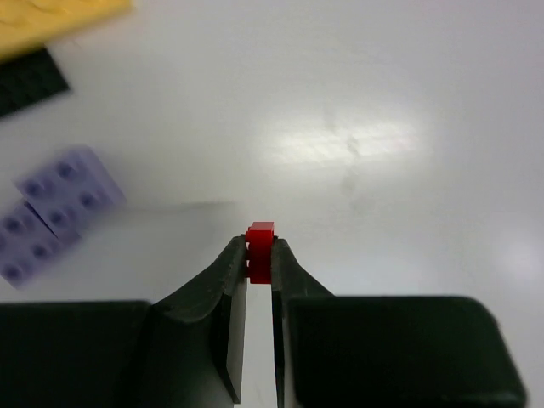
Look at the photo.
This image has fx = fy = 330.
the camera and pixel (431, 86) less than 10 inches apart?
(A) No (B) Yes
(B)
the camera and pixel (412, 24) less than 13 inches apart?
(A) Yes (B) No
(A)
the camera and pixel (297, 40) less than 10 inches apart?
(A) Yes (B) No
(A)
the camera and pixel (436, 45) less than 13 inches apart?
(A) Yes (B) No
(A)
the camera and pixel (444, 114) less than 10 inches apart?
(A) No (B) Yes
(B)
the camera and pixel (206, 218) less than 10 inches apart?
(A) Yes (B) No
(A)
